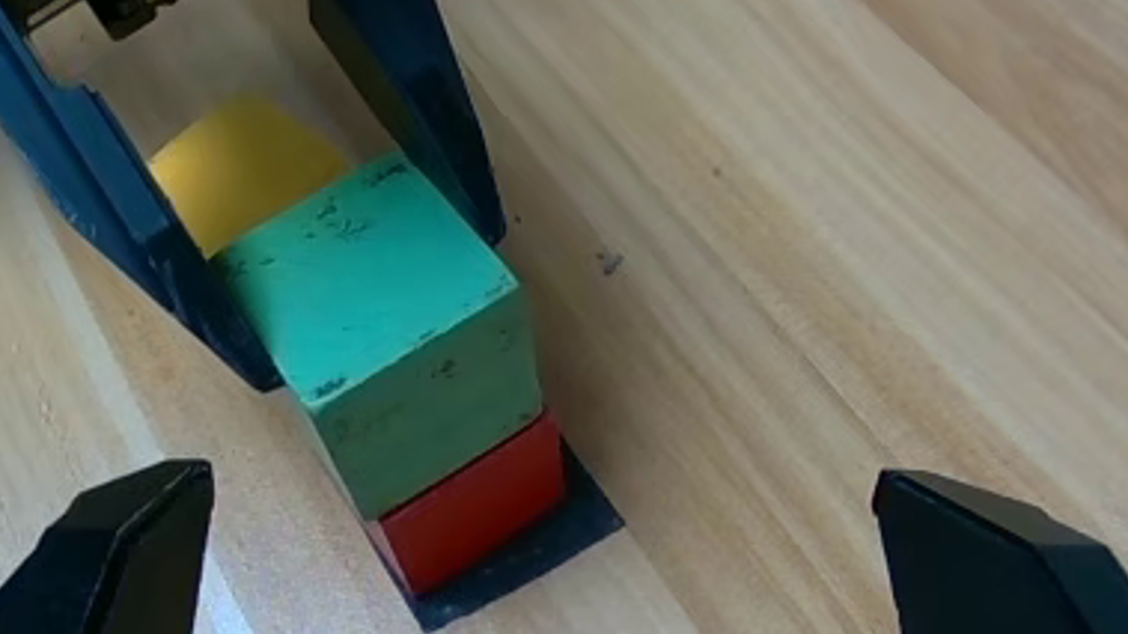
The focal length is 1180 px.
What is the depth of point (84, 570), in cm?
9.9
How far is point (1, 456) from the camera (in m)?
0.29
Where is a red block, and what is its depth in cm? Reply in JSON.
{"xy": [465, 516], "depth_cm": 24.2}
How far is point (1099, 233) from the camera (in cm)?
27.9
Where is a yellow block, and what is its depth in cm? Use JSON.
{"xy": [239, 165], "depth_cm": 26.6}
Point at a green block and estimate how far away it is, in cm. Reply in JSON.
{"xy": [391, 322], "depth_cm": 19.5}
